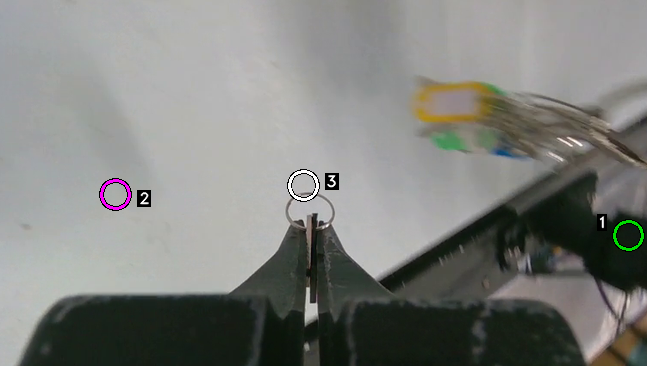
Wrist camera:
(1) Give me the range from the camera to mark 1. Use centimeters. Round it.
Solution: 41 cm, roughly.
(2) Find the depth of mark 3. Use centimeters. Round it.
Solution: Somewhere near 30 cm.
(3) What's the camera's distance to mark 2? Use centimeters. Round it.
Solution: Depth: 23 cm.
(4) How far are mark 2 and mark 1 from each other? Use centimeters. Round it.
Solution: ~50 cm
